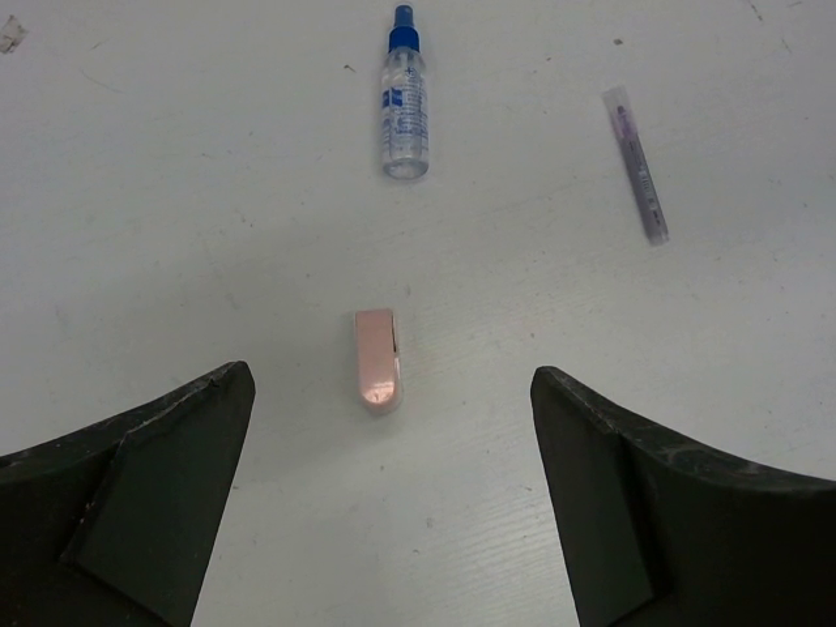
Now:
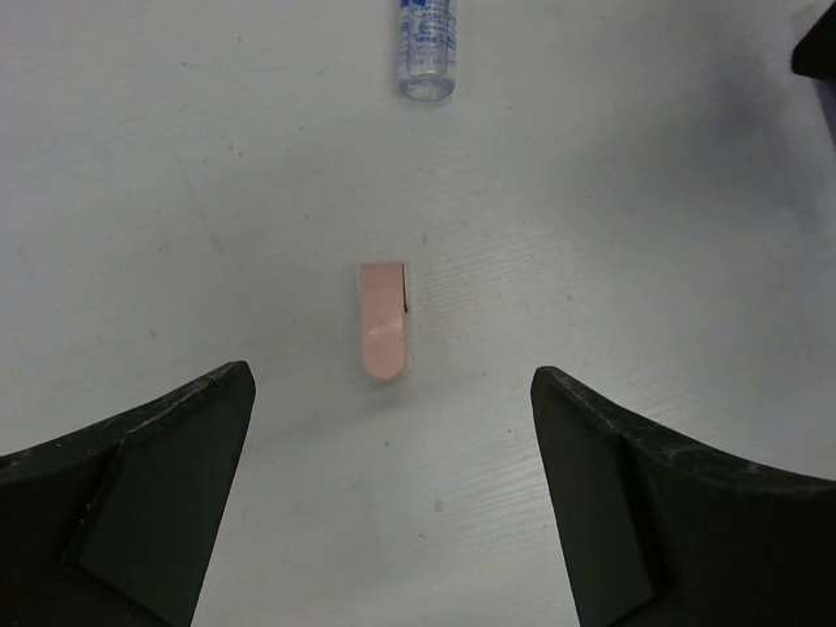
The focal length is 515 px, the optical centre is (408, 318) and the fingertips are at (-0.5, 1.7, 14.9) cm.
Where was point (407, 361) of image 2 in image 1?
[398, 394]
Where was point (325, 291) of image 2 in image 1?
[325, 337]
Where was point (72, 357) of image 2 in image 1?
[100, 402]
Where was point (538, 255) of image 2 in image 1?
[505, 301]
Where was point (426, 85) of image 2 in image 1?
[405, 167]
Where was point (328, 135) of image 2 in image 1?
[325, 208]
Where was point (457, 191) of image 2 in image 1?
[434, 250]
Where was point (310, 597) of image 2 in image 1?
[315, 614]
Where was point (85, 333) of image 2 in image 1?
[113, 380]
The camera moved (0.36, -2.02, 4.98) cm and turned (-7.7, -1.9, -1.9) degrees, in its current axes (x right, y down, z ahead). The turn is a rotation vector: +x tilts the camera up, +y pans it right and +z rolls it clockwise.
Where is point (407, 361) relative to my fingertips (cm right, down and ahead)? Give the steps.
Match in image 1: (398, 394)
Lens distortion: small
With the camera's turn undone = (398, 394) rotated by (7.7, 1.9, 1.9) degrees = (414, 324)
Disparity in y = 324 − 361 = -37 px
Pixels from centre = 324 − 318 = 6 px
Depth = (focal length × move down − pixels from centre × move ahead) ÷ disparity = (515 × (-2.02) − 6 × 4.98) ÷ (-37) = (-1040.3 − 29.88) ÷ (-37) = -1070.18 ÷ (-37) = 28.9 cm
Right of the camera = (x − centre x) × depth ÷ focal length = (407 − 408) × 28.9 ÷ 515 = -0.1 cm
Down from the camera = (y − centre y) × depth ÷ focal length = (361 − 318) × 28.9 ÷ 515 = 2.4 cm
From the fingertips = (right, down, depth) − fingertips = (-0.1, 2.4, 28.9) − (-0.5, 1.7, 14.9) = (0.4, 0.7, 14.0) cm
Between the fingers? no
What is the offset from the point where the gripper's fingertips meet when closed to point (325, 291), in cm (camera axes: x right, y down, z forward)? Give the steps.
Match in image 1: (325, 337)
Lens distortion: small
With the camera's turn undone = (325, 337) rotated by (7.7, 1.9, 1.9) degrees = (343, 265)
Disparity in y = 265 − 291 = -26 px
Pixels from centre = 265 − 318 = -53 px
Depth = (focal length × move down − pixels from centre × move ahead) ÷ disparity = (515 × (-2.02) − (-53) × 4.98) ÷ (-26) = (-1040.3 − (-263.94)) ÷ (-26) = -776.36 ÷ (-26) = 29.9 cm
Right of the camera = (x − centre x) × depth ÷ focal length = (325 − 408) × 29.9 ÷ 515 = -4.8 cm
Down from the camera = (y − centre y) × depth ÷ focal length = (291 − 318) × 29.9 ÷ 515 = -1.6 cm
From the fingertips = (right, down, depth) − fingertips = (-4.8, -1.6, 29.9) − (-0.5, 1.7, 14.9) = (-4.3, -3.3, 15.0) cm
Between the fingers? no
